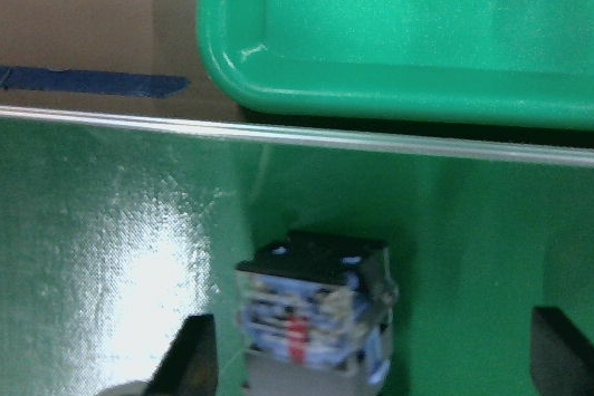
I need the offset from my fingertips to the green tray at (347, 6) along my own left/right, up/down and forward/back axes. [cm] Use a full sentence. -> In the end effector's own frame, reaching the green tray at (347, 6) takes a move of 0.5 cm to the left, 10.4 cm up and 6.7 cm forward.
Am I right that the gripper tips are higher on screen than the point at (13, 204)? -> No.
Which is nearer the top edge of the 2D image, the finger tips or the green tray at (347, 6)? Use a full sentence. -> The green tray at (347, 6) is nearer the top of the 2D image than the finger tips.
